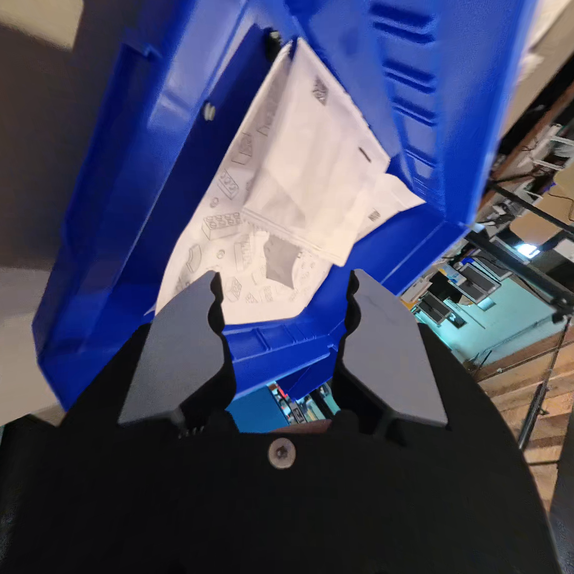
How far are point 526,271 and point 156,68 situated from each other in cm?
64.7

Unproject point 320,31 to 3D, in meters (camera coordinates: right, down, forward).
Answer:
(0.016, -0.121, 0.114)

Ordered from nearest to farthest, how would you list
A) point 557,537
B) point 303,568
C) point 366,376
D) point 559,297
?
point 303,568
point 366,376
point 559,297
point 557,537

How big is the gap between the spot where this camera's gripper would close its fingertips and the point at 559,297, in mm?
585

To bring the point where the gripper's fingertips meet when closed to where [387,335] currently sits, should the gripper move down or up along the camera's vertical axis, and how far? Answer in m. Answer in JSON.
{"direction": "down", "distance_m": 0.025}

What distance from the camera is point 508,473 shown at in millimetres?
50

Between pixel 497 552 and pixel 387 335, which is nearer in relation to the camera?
pixel 497 552

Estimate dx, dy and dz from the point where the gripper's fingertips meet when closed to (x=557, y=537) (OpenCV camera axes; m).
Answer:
(1.850, 1.719, 1.501)

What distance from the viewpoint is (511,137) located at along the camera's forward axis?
3.918 ft

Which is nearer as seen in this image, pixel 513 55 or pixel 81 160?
pixel 513 55

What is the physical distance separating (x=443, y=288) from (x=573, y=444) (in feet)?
5.166

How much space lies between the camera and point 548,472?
120.89 inches

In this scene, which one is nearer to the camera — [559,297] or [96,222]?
[96,222]

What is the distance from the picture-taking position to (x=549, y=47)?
0.944 feet

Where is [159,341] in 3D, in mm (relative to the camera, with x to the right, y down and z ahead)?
(-43, 18, 81)

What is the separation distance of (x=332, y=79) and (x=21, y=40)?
13.4 centimetres

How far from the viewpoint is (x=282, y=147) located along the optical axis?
13.5cm

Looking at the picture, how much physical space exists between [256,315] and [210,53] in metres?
0.184

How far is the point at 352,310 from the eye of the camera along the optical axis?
0.321ft

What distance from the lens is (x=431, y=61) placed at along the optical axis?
9.1cm

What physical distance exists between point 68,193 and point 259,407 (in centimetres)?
56.6

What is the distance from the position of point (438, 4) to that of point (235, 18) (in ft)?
0.200

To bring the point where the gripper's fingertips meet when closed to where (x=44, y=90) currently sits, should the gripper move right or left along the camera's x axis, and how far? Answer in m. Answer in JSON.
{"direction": "left", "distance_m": 0.090}

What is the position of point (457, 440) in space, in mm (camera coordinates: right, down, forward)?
(39, 35, 55)

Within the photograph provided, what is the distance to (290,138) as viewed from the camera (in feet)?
0.446

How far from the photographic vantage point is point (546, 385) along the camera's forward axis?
407.5 centimetres

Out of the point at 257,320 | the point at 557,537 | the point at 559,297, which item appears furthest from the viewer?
the point at 557,537
